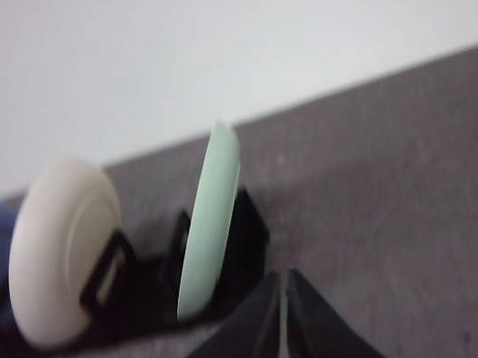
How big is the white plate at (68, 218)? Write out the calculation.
Physical size ~ 17.8 cm
Edges: (30, 344), (87, 163)
Size in pixels = sqrt((87 - 30)**2 + (344 - 163)**2) = 190 px
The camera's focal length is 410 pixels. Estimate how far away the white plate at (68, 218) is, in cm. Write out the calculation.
Depth = focal length * physical size / size in pixels = 410 * 17.8 / 190 = 38.4 cm
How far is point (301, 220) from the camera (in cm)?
50.5
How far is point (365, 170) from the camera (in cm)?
54.1
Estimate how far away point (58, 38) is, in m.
0.721
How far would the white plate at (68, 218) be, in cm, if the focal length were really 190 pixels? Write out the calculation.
Depth = focal length * physical size / size in pixels = 190 * 17.8 / 190 = 17.8 cm
